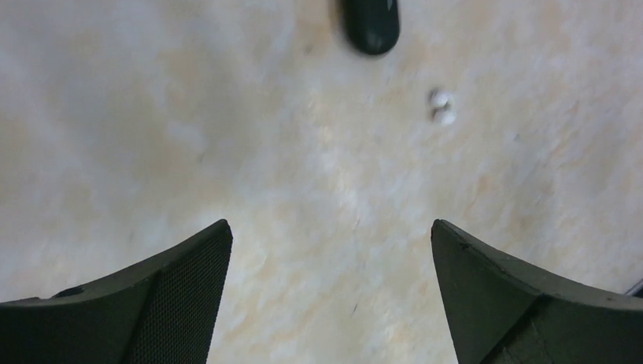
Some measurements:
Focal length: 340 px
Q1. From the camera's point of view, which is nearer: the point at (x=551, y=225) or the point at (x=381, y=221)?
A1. point at (x=381, y=221)

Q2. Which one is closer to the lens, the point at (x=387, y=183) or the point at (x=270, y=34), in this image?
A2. point at (x=270, y=34)

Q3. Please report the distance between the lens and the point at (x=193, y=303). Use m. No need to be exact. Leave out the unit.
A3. 0.11

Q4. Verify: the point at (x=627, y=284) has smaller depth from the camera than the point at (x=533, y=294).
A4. no

